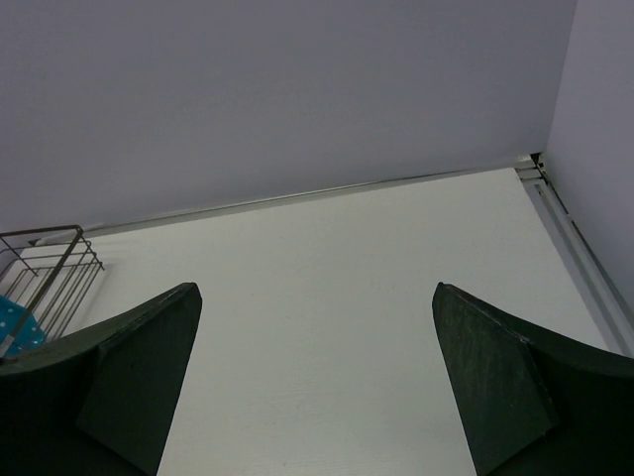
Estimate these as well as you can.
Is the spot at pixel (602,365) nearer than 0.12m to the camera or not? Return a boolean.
true

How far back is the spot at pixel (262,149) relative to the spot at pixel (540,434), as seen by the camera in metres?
0.673

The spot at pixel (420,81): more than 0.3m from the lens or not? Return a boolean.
true

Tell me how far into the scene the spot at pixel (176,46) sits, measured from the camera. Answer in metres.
0.603

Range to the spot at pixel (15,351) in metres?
0.623

